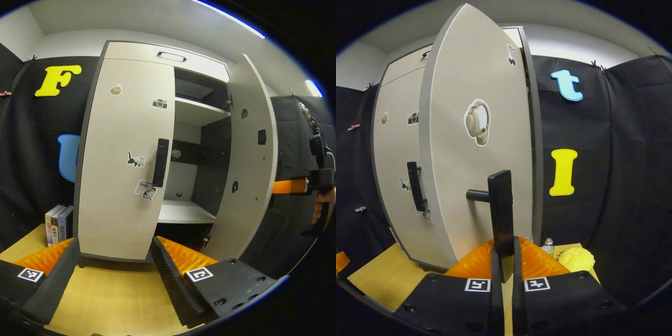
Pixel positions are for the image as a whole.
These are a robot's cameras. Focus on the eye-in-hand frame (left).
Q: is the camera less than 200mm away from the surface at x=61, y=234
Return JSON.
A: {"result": false}
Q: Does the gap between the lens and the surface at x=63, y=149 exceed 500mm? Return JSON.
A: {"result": true}
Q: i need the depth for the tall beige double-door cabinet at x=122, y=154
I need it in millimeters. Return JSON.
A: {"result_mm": 406}
